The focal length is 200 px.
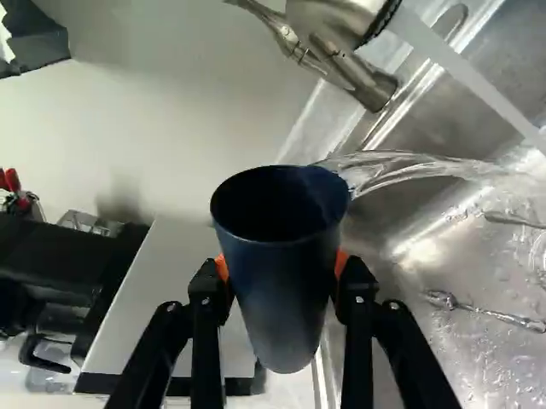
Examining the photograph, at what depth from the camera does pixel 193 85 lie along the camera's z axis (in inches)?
15.40

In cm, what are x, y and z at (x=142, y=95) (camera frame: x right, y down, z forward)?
(-27.3, -23.4, 39.9)

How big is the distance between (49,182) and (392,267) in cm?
88.7

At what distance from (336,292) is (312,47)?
0.241 metres

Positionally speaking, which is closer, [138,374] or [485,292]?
[138,374]

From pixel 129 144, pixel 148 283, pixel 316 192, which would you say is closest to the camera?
pixel 316 192

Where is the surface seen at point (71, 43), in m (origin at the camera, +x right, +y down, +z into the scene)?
(-0.363, -0.297, 0.333)

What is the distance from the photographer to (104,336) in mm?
333

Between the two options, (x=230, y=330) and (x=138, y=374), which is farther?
(x=230, y=330)

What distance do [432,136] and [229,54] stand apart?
365mm

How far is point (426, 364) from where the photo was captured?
0.289 ft

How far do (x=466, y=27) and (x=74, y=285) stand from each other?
73.0 centimetres

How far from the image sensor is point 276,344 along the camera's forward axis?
13.9 centimetres

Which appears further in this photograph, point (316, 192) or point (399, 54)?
point (399, 54)

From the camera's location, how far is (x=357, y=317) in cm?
11.2

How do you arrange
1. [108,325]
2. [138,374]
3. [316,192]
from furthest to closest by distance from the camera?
1. [108,325]
2. [316,192]
3. [138,374]

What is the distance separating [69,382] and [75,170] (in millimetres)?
557

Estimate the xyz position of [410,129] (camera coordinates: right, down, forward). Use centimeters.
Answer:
(19.6, -12.5, 30.3)

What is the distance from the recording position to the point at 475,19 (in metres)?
0.223

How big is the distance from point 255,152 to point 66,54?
0.373 metres

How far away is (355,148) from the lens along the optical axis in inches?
14.40

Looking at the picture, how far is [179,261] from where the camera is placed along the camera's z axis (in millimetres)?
479

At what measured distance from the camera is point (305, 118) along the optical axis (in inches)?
16.61
